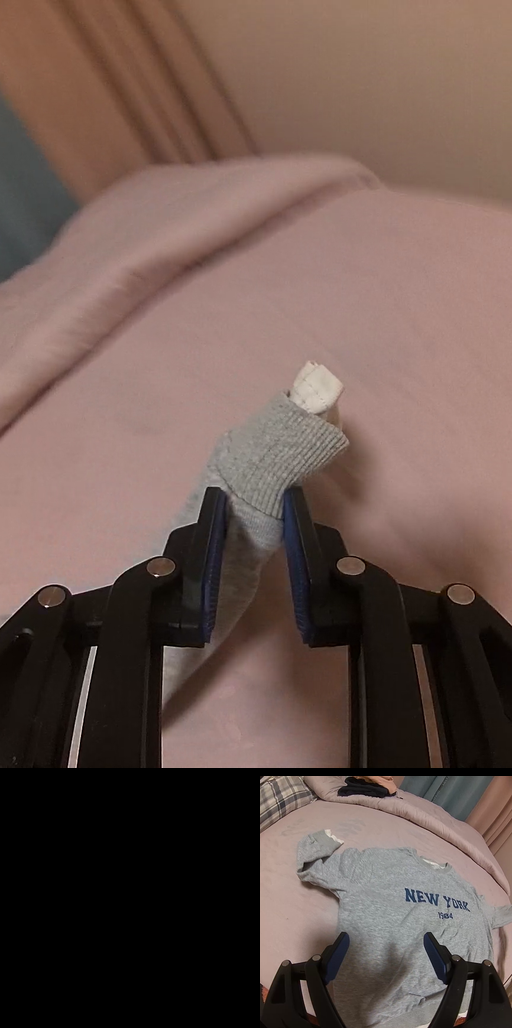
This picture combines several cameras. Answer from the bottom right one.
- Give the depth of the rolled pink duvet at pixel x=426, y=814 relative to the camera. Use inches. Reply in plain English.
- The distance between the lens and the rolled pink duvet at pixel x=426, y=814 is 19 in.
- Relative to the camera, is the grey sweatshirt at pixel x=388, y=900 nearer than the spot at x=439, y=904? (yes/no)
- Yes.
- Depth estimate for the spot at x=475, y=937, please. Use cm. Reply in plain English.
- In camera coordinates, the spot at x=475, y=937 has a depth of 25 cm.
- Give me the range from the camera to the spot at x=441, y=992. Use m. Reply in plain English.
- Relative to the camera, the spot at x=441, y=992 sits at a depth of 0.15 m.
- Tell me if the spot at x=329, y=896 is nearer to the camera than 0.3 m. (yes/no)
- Yes.
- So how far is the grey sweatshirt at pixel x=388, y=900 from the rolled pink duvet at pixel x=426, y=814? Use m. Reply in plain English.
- Going straight from the grey sweatshirt at pixel x=388, y=900 to the rolled pink duvet at pixel x=426, y=814 covers 0.56 m.
